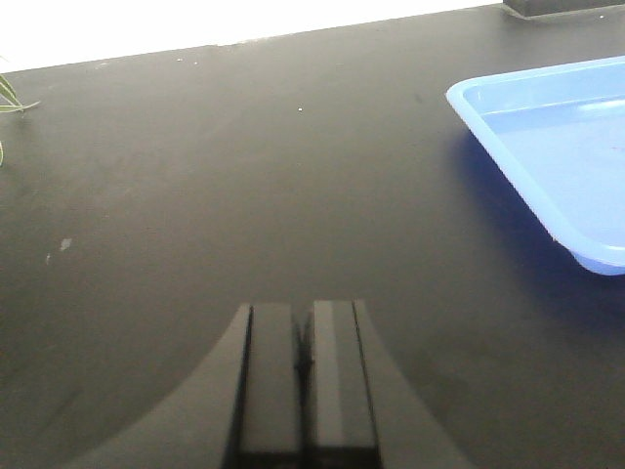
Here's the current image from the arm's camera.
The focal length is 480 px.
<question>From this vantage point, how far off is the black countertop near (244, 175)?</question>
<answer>0.429 m</answer>
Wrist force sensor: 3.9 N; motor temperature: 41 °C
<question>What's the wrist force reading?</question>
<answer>The wrist force sensor reads 3.9 N.</answer>
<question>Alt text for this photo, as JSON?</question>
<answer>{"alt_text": "A dark tabletop seen past a gripper, with a light blue tray at the right edge"}</answer>
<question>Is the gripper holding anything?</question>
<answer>No, there is nothing between the gripper's fingers.</answer>
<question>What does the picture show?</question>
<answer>A gripper points out over a dark, mostly bare surface, with a light blue tray partly in view on the right and a bit of something green at the left edge.</answer>
